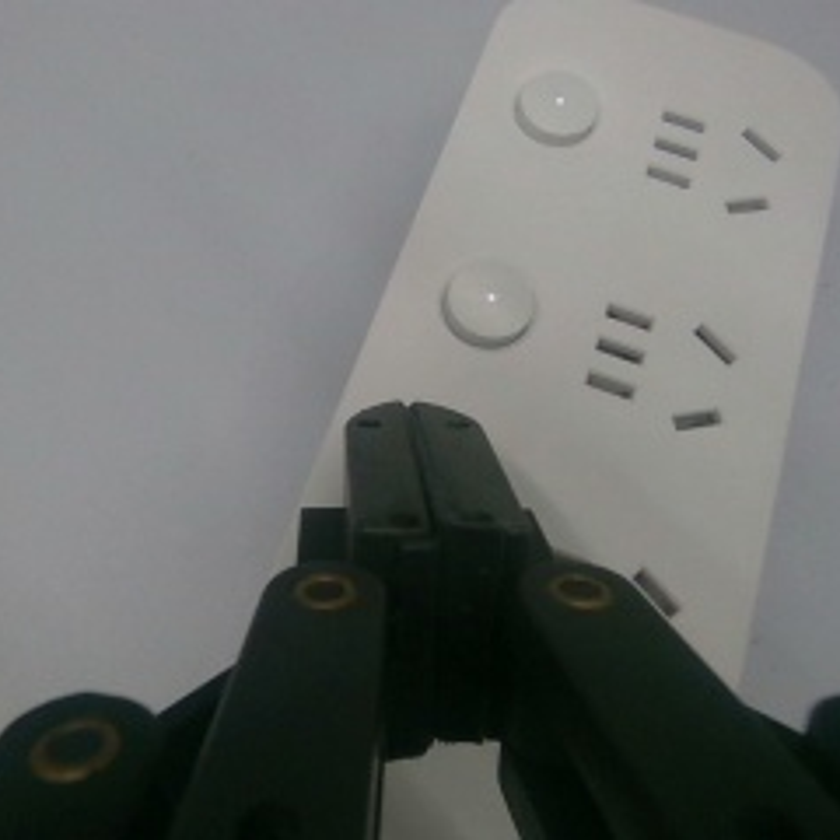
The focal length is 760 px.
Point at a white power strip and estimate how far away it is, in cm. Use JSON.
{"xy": [596, 306], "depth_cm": 12.0}
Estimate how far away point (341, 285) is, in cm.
15.7
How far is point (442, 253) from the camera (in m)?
0.123
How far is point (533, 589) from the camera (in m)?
0.066
